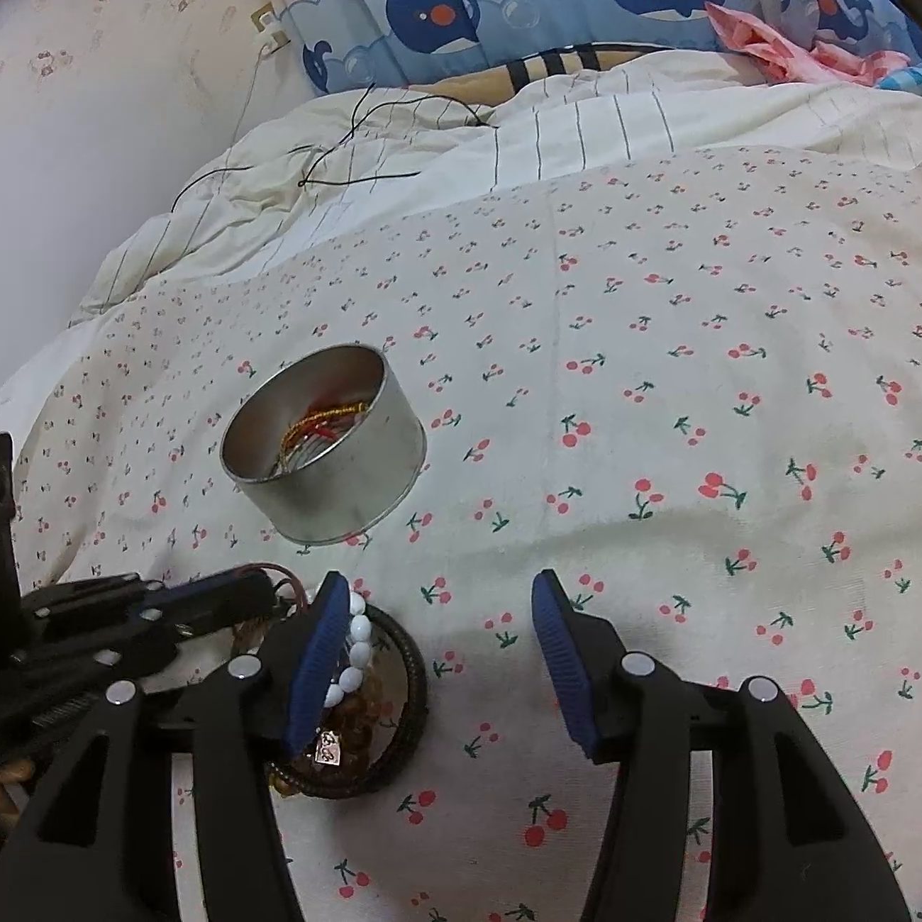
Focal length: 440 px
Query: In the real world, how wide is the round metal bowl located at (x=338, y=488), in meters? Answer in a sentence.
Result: The span of the round metal bowl located at (x=338, y=488) from edge to edge is 0.087 meters.
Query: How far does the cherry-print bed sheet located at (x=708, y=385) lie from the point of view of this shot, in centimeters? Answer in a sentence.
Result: The cherry-print bed sheet located at (x=708, y=385) lies at roughly 16.0 centimeters from the camera.
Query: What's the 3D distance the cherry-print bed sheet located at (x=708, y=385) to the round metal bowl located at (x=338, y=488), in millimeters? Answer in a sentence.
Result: The 3D distance between the cherry-print bed sheet located at (x=708, y=385) and the round metal bowl located at (x=338, y=488) comes to 168 millimeters.
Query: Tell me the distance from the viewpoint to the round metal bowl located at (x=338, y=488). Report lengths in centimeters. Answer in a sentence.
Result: The range from the camera to the round metal bowl located at (x=338, y=488) is 18.6 centimeters.
